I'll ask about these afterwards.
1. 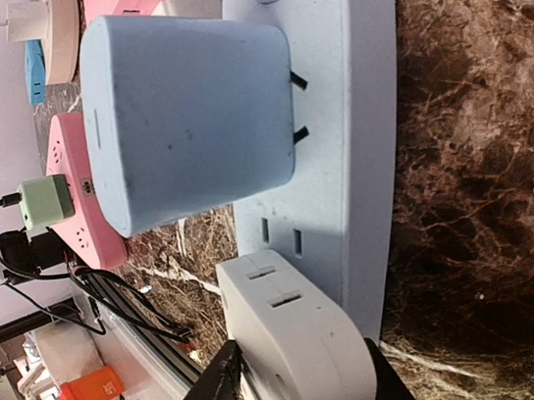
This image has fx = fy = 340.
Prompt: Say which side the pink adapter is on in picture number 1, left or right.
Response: left

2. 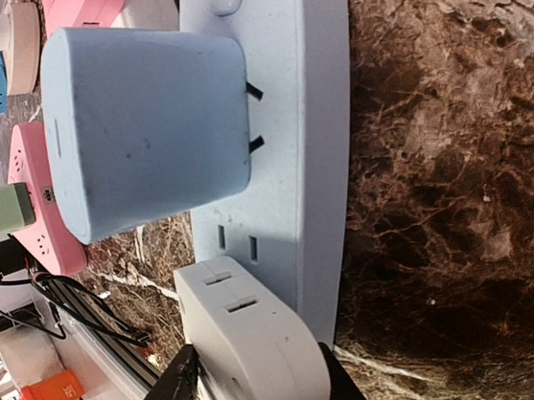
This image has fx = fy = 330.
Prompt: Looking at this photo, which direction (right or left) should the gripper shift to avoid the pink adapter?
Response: right

